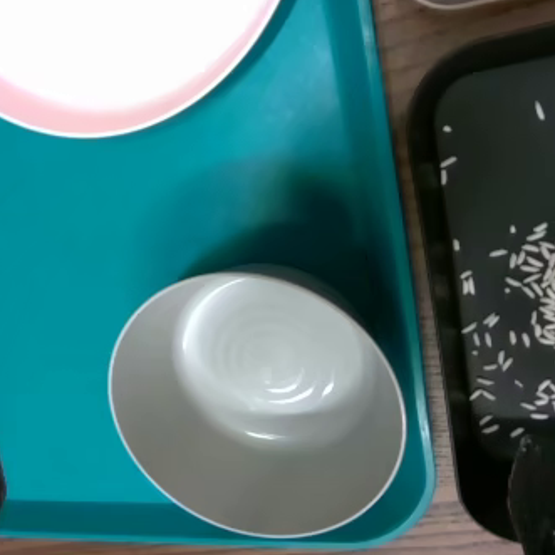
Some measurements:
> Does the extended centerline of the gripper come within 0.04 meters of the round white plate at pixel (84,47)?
No
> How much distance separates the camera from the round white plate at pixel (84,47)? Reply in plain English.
The estimated depth of the round white plate at pixel (84,47) from the camera is 0.227 meters.
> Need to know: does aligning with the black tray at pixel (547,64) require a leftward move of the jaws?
No
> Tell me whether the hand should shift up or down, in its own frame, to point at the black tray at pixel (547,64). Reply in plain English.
To aim directly at the black tray at pixel (547,64), the end effector must shift, in its own frame, up.
